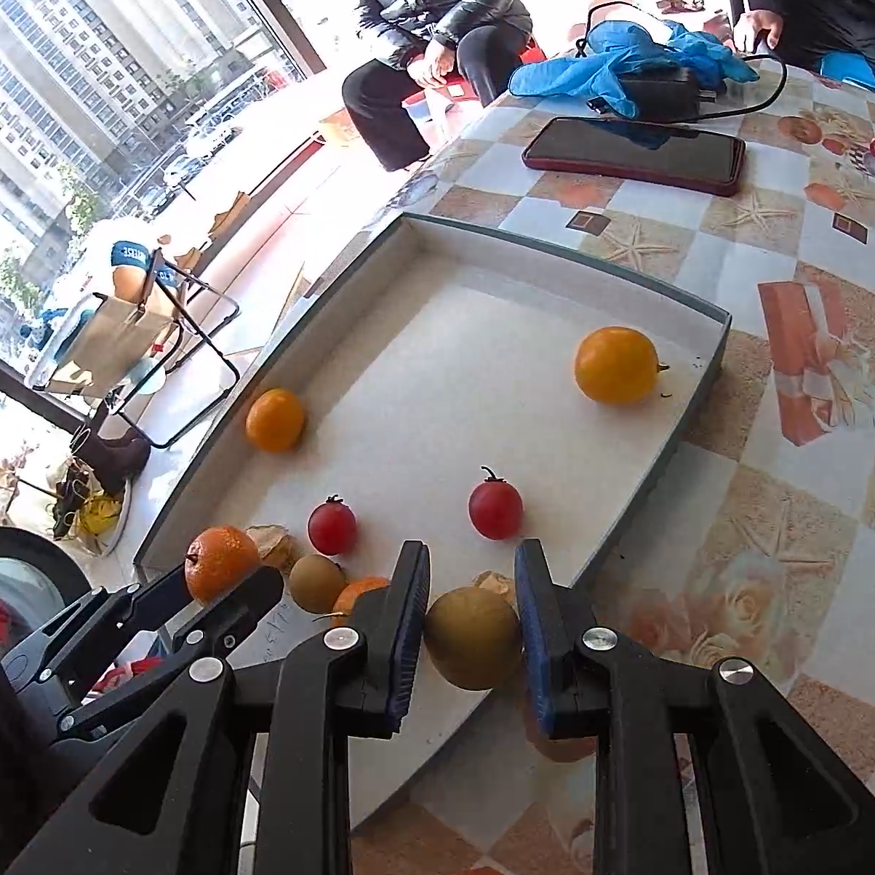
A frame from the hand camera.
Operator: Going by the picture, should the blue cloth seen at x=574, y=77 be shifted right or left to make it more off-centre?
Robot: Right.
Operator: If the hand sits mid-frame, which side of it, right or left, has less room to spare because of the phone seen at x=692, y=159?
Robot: Right.
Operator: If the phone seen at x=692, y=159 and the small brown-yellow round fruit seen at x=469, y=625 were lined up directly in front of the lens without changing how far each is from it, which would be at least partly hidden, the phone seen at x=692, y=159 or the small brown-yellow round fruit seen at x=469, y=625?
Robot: The phone.
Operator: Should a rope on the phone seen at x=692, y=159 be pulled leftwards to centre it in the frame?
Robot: Yes.
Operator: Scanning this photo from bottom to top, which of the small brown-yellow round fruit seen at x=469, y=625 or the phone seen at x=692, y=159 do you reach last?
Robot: The phone.
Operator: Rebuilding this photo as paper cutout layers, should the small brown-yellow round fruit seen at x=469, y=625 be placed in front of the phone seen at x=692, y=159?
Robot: Yes.
